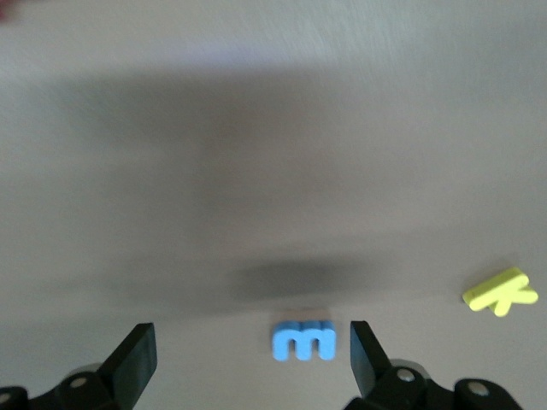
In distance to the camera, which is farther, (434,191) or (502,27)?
(434,191)

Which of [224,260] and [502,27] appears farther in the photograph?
[224,260]

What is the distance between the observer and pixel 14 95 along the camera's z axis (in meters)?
0.144

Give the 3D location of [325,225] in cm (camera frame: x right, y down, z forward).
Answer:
(2.5, 1.0, 17.0)

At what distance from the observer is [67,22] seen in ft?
0.439

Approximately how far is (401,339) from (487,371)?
66mm

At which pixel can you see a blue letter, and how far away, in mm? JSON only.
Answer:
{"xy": [303, 341], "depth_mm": 191}

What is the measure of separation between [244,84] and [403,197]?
9.4cm

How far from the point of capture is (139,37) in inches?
5.36

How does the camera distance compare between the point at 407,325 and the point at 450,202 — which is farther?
the point at 407,325

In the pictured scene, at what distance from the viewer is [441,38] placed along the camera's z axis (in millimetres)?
137

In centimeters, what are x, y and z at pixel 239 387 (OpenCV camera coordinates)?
(-2.3, 11.8, 21.4)

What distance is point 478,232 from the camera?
0.563ft

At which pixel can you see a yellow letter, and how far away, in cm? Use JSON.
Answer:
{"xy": [502, 291], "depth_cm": 17.7}

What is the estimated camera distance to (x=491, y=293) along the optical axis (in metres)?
0.178

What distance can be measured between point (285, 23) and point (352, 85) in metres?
0.038

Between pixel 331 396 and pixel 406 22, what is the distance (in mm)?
219

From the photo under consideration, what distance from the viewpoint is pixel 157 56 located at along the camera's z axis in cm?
13.9

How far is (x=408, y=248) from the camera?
0.175 metres
